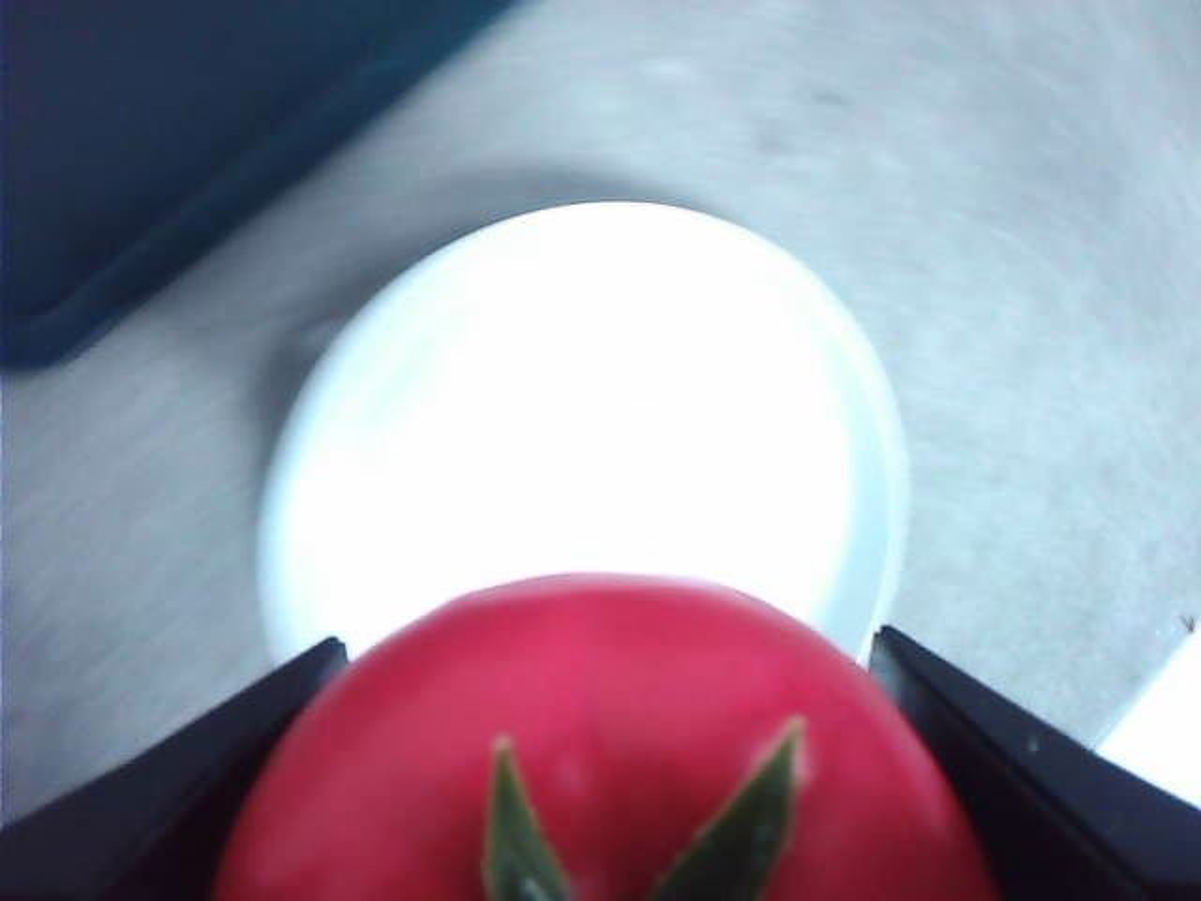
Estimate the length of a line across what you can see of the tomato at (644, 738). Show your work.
True size ≈ 6.3 cm
Opposite edges: (284, 738), (918, 738)
Size in the image = 918 − 284 = 634 px
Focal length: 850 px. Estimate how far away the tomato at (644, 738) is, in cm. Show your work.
Distance from the camera = focal length × true size ÷ size in the image = 850 × 6.3 ÷ 634 = 8.4 cm
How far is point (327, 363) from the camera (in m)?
0.225
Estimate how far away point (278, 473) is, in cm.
22.5
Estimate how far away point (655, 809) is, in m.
0.075
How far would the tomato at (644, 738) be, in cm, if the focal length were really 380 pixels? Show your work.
Distance from the camera = focal length × true size ÷ size in the image = 380 × 6.3 ÷ 634 = 3.8 cm
